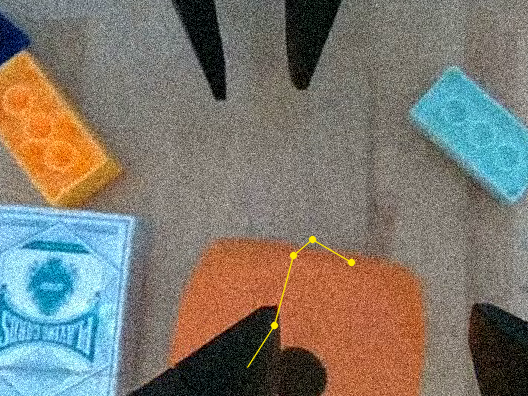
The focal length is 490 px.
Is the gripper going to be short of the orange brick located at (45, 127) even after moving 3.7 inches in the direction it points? Yes
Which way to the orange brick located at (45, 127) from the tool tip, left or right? Left
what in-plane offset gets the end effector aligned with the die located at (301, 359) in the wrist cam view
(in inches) Left by 0.7 inches and down by 1.2 inches
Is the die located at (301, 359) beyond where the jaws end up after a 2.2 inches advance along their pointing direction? No
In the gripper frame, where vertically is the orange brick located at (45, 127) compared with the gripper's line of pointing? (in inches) Up by 1.1 inches
